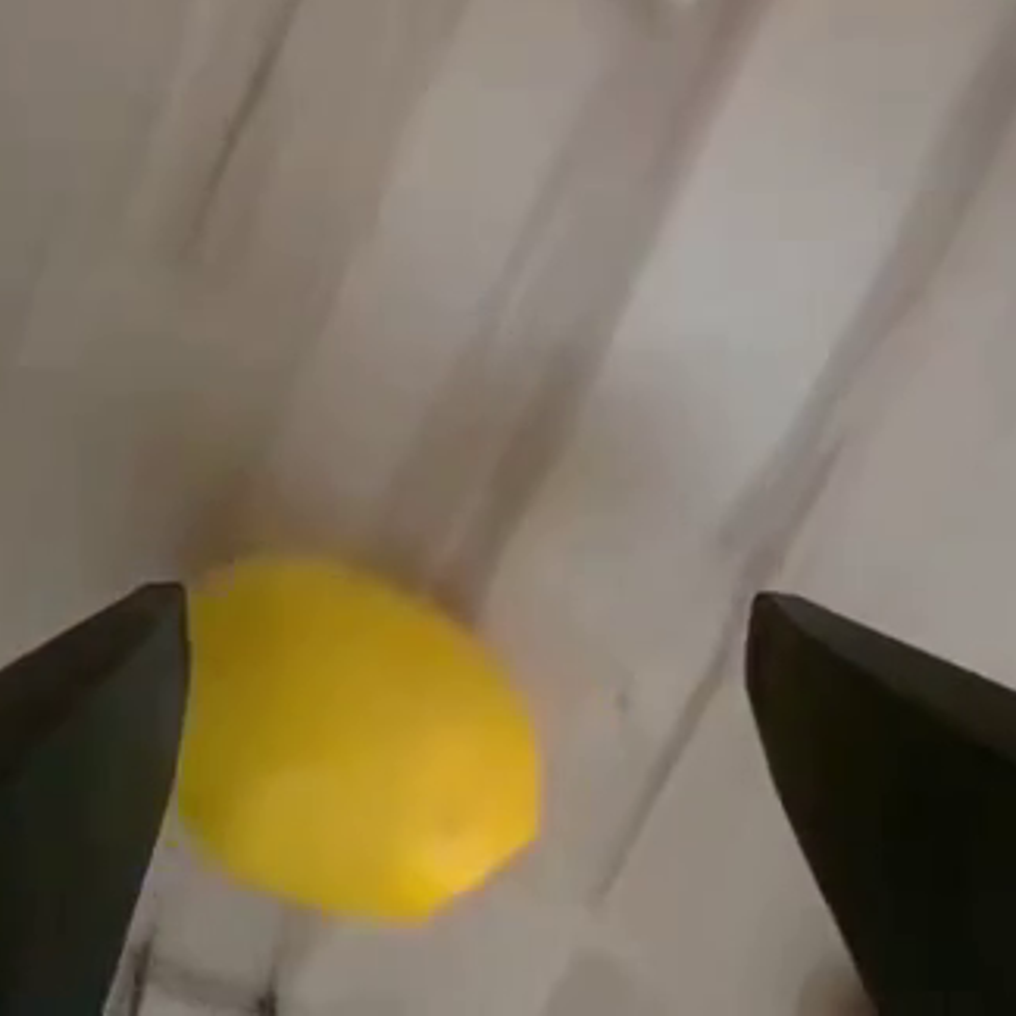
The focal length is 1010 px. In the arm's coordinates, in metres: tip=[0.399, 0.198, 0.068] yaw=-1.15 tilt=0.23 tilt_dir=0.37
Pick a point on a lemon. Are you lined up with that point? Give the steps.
Lemon: pixel (354, 736)
Going straight down, the gripper lands at: (444, 514)
Error right in the image ≈ -0.015 m
Error up in the image ≈ -0.023 m
Image right, in the arm's axes = (cos(yaw), sin(yaw)) = (cos(-1.15), sin(-1.15)) = (0.408, -0.913)
Image up, in the arm's axes = (-sin(yaw), cos(yaw)) = (0.913, 0.408)
Move = error right * image right + error up * image up = -0.015 * (0.408, -0.913) + (-0.023) * (0.913, 0.408) = (-0.027, 0.004) m
Target = tip + move = (0.399, 0.198) + (-0.027, 0.004) = (0.372, 0.202) m
Distance to move = sqrt((-0.027)^2 + 0.004^2) = 0.027 m
Lined up (within 0.02 m)? 0.027 >= 0.02, so no
